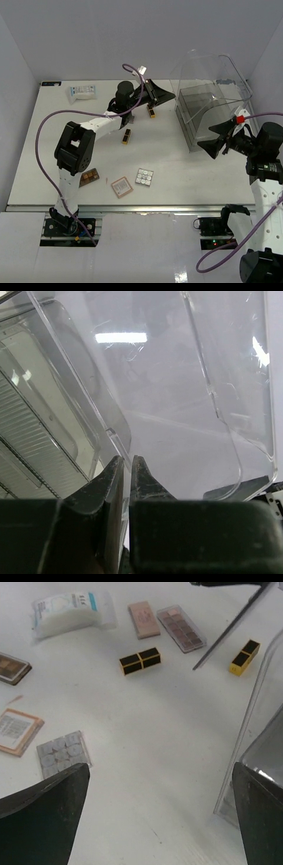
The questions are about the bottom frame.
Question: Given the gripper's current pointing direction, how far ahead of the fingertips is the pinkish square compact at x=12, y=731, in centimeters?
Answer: approx. 20.7 cm

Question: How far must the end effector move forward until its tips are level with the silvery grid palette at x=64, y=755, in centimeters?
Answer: approx. 16.7 cm

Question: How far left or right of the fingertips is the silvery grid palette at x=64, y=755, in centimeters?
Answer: left 16.0 cm

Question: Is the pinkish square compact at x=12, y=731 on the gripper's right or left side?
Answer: left

